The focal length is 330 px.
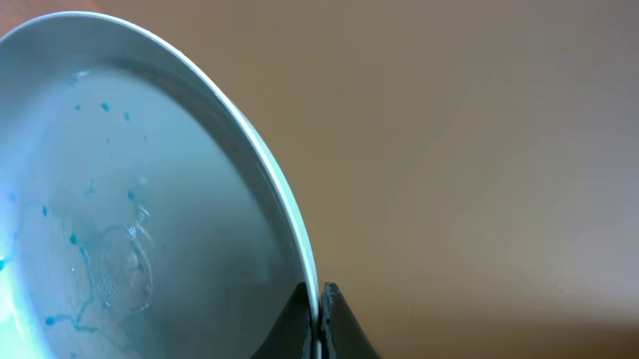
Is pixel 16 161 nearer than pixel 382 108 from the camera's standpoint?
Yes

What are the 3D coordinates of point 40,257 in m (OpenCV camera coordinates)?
(-0.122, 0.035, 0.141)

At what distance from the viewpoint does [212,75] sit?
0.504m

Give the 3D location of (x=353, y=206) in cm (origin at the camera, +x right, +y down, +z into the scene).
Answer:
(7.0, 5.3, 60.5)

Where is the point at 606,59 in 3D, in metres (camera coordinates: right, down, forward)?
(0.373, -0.153, 0.413)

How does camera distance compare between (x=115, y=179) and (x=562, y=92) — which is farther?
(x=562, y=92)

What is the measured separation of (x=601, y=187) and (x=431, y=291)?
36.3 centimetres

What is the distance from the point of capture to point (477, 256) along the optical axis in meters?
0.631

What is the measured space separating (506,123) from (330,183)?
0.292 meters

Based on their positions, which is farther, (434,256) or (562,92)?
(434,256)

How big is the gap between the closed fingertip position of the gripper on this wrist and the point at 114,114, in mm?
95

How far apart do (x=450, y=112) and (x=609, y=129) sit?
0.730 ft

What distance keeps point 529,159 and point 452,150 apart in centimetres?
11.8

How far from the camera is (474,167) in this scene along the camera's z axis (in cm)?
52.5

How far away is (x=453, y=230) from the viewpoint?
60.4 cm

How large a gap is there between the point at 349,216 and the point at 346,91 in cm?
24.5

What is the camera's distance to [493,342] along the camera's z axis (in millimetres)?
770

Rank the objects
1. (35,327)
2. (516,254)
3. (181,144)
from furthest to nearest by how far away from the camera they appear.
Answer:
(516,254)
(35,327)
(181,144)

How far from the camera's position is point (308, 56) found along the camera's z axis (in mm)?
467

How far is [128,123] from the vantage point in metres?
0.115

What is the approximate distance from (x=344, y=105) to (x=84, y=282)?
41.8 cm

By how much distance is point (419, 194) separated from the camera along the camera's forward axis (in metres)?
0.570

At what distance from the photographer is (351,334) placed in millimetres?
63

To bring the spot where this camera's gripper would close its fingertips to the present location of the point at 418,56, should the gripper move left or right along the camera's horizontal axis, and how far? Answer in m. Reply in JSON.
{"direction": "right", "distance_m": 0.141}

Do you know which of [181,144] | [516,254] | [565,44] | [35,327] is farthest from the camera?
[516,254]

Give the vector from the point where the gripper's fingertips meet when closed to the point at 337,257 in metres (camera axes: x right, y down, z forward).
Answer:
(0.046, 0.133, 0.591)

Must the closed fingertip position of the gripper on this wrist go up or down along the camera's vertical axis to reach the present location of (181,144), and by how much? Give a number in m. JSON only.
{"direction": "up", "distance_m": 0.047}
